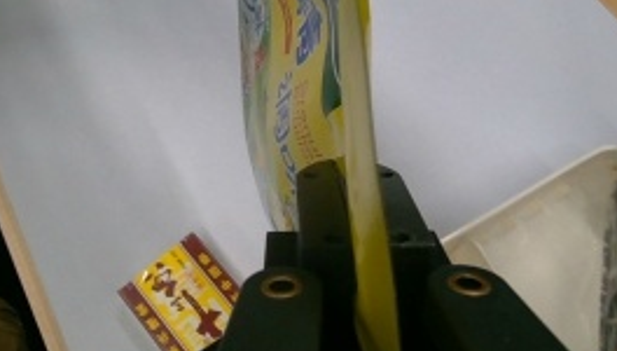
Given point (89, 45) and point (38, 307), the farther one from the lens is point (89, 45).
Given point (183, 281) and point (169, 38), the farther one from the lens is point (169, 38).
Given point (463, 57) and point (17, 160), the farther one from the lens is point (463, 57).
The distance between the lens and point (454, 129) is 39.3 centimeters.
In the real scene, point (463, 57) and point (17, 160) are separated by 35.4 centimeters, point to point.
